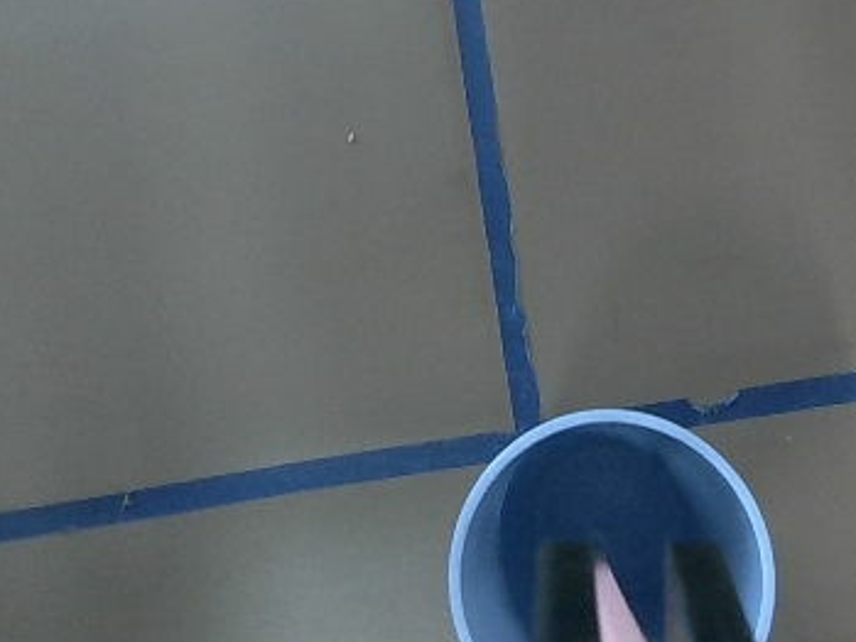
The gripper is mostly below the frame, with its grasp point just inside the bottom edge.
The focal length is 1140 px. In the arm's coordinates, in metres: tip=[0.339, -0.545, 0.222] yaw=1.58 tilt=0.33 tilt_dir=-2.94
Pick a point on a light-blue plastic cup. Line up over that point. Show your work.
Light-blue plastic cup: at (619, 481)
Spot straight below the gripper: (631, 521)
Gap right in the picture ~ -0.004 m
Gap up in the picture ~ 0.012 m
Picture right, in the arm's axes = (cos(yaw), sin(yaw)) = (cos(1.58), sin(1.58)) = (-0.009, 1.000)
Picture up, in the arm's axes = (-sin(yaw), cos(yaw)) = (-1.000, -0.009)
Move = gap right * picture right + gap up * picture up = -0.004 * (-0.009, 1.000) + 0.012 * (-1.000, -0.009) = (-0.012, -0.004) m
Target = tip + move = (0.339, -0.545) + (-0.012, -0.004) = (0.327, -0.549) m
Distance to move = sqrt((-0.012)**2 + (-0.004)**2) = 0.013 m
Lined up before the move (within 0.02 m)? 0.013 < 0.02, so yes
